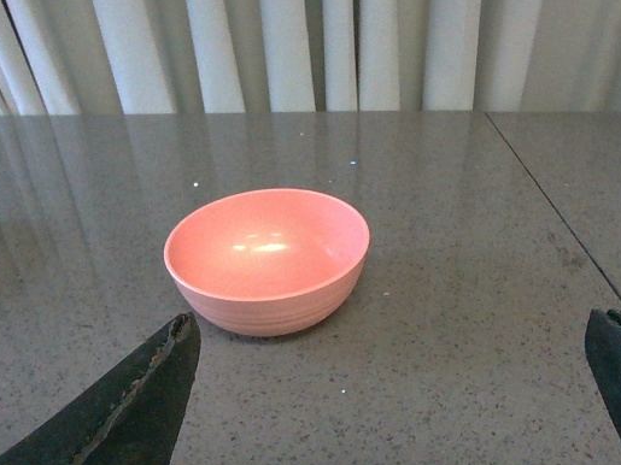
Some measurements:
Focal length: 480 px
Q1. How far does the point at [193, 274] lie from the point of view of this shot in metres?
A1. 0.35m

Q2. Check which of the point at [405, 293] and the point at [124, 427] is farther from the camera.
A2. the point at [405, 293]

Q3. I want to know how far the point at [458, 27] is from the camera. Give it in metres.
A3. 0.63m

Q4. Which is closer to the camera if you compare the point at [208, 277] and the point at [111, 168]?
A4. the point at [208, 277]

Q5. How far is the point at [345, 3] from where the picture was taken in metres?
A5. 0.63m

